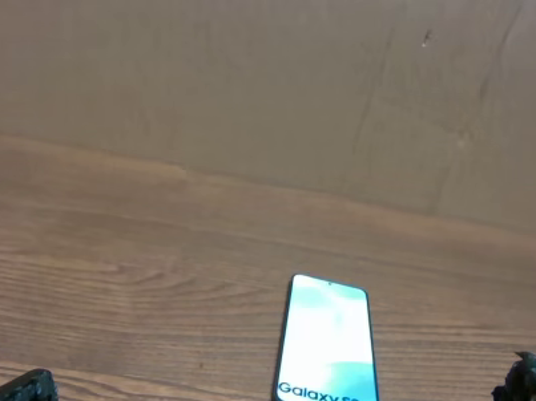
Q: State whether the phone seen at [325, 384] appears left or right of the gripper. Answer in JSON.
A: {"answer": "right"}
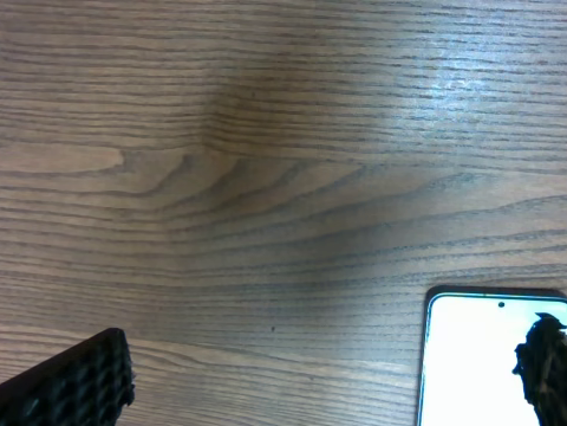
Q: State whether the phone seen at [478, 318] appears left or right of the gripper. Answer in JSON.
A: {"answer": "right"}
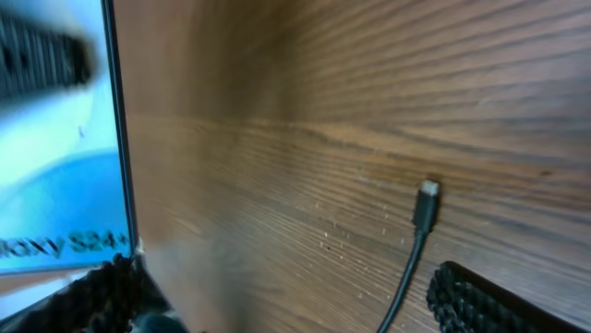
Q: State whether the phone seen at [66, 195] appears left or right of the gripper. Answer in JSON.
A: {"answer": "left"}
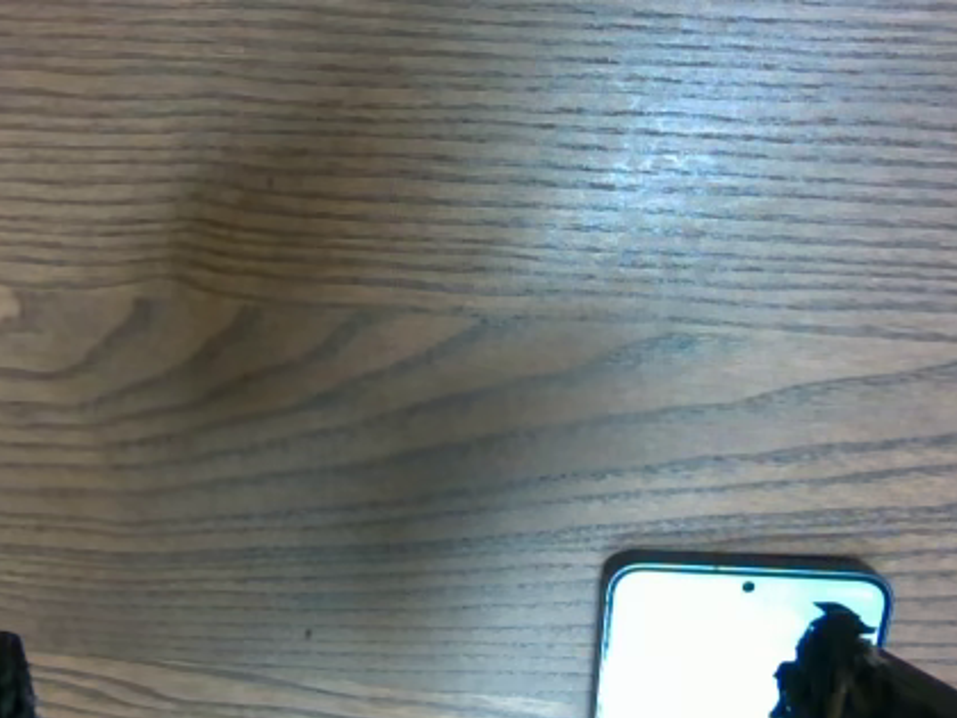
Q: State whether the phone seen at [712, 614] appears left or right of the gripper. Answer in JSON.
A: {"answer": "right"}
